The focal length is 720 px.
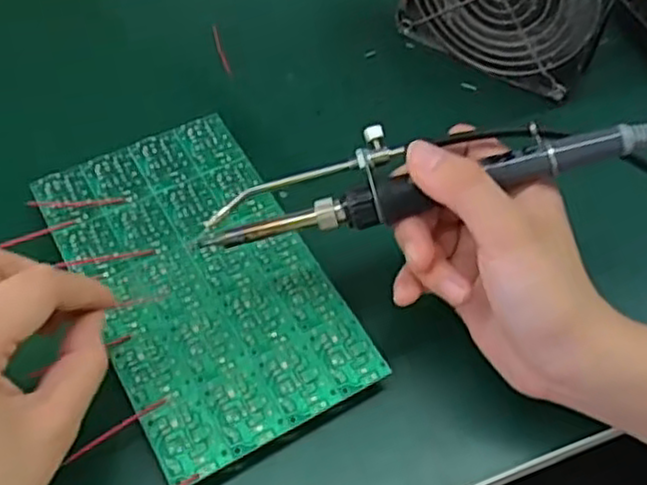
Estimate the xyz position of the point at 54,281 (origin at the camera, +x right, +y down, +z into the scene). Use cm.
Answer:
(-9.3, 1.3, 25.5)

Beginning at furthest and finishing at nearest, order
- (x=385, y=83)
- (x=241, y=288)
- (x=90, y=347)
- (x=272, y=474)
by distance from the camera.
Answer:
1. (x=385, y=83)
2. (x=241, y=288)
3. (x=272, y=474)
4. (x=90, y=347)

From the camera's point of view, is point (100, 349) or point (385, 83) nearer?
point (100, 349)

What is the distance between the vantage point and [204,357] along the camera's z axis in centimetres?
31.8

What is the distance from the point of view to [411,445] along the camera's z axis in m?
0.32

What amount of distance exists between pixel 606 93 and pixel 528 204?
8.94 inches

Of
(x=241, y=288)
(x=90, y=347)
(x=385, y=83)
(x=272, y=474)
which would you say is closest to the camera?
(x=90, y=347)

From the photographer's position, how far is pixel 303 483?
303 mm

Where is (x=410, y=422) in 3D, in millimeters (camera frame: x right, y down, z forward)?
(39, 80, 323)

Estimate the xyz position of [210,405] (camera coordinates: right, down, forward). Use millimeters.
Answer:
(-47, 68, 306)

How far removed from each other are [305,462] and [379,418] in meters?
0.04

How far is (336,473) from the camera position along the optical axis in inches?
12.04

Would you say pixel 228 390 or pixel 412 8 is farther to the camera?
pixel 412 8

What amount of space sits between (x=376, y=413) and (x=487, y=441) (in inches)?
1.97

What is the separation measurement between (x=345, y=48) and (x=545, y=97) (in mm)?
128

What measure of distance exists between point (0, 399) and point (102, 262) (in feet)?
0.40

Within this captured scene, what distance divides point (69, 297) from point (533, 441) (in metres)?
0.20

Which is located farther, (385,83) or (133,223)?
(385,83)

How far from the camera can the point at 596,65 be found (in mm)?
480

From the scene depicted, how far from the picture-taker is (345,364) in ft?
1.05

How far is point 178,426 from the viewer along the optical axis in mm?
300

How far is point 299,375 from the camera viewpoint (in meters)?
0.32

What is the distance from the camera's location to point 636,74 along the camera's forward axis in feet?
1.51
